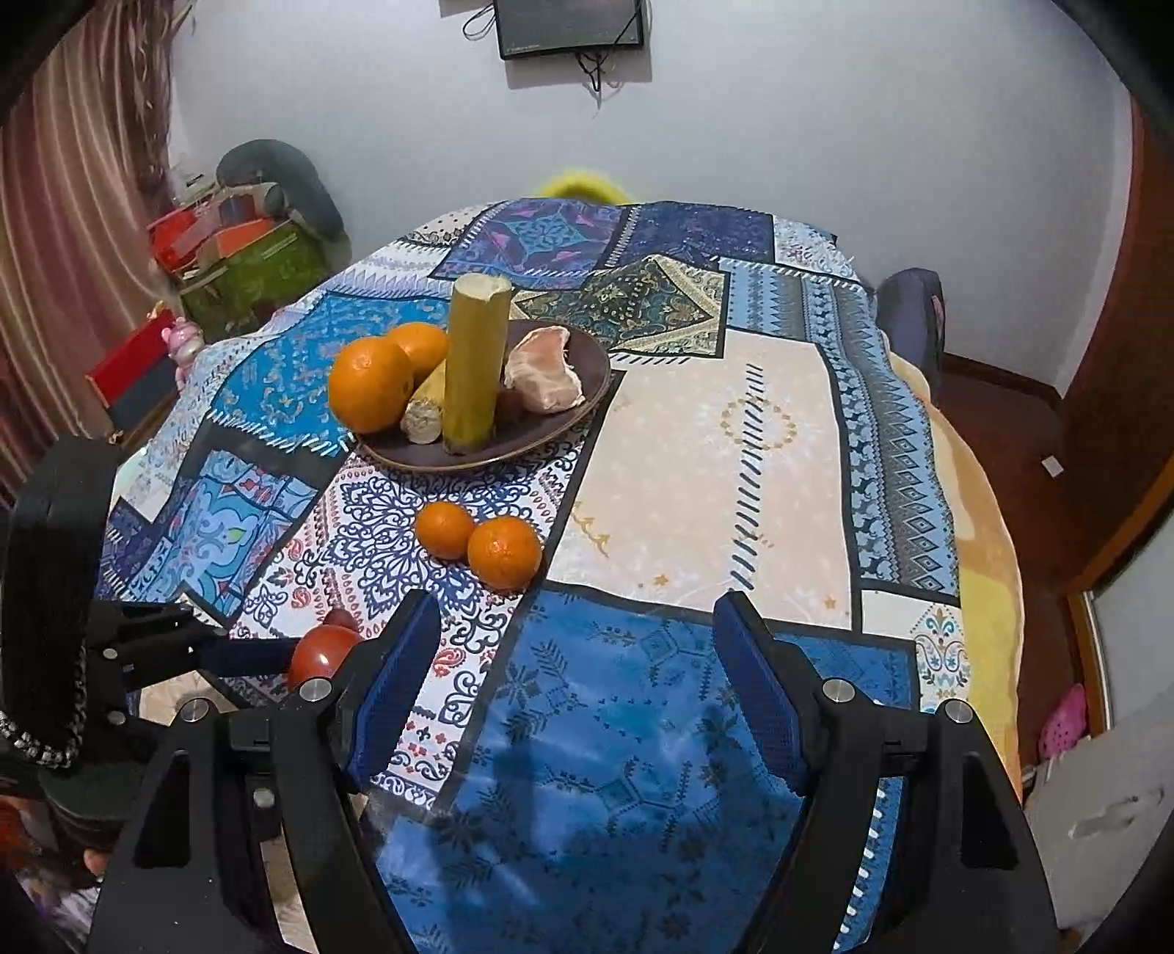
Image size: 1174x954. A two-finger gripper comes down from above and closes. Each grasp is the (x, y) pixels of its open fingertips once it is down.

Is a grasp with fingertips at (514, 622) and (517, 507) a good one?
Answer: Yes

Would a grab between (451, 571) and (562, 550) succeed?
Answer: Yes

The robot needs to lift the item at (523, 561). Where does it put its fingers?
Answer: [[453, 580], [559, 542]]

